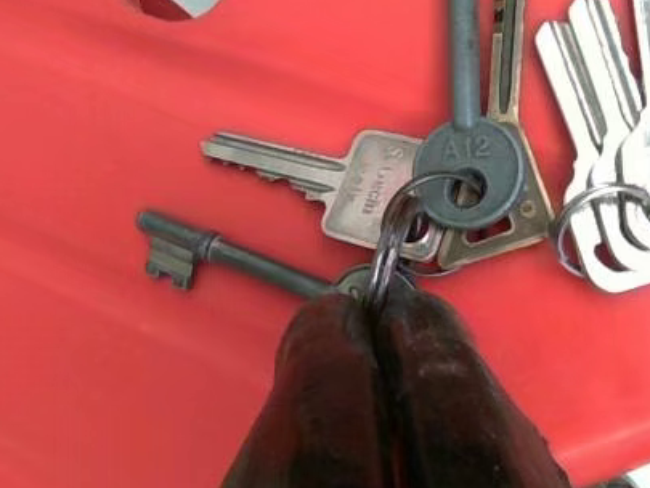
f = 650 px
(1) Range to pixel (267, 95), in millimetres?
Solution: That's 127 millimetres.
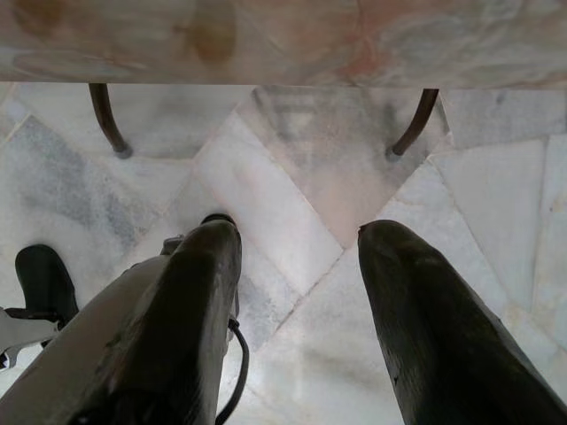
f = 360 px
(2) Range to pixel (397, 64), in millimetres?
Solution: That's 318 millimetres.
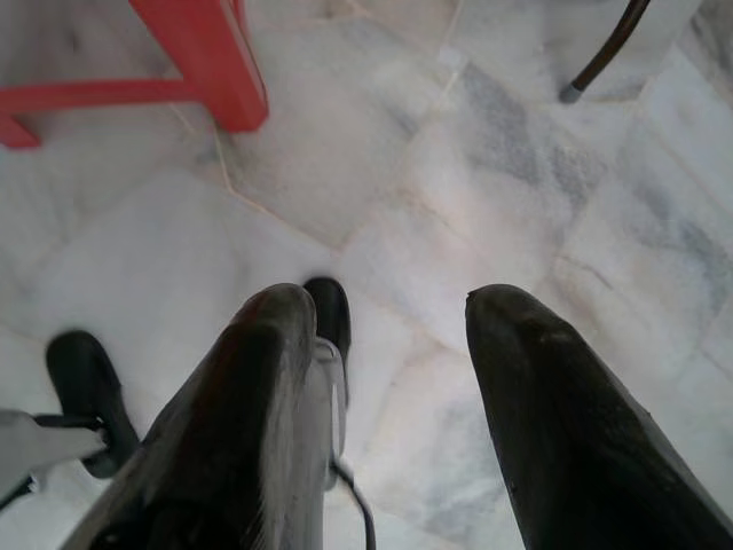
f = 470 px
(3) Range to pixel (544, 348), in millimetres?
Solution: That's 70 millimetres.
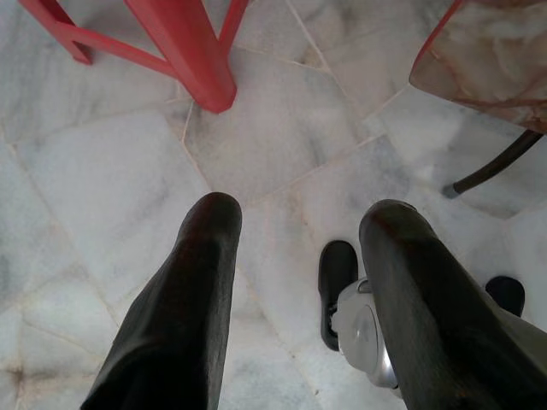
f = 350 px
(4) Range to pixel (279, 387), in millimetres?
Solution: That's 642 millimetres.
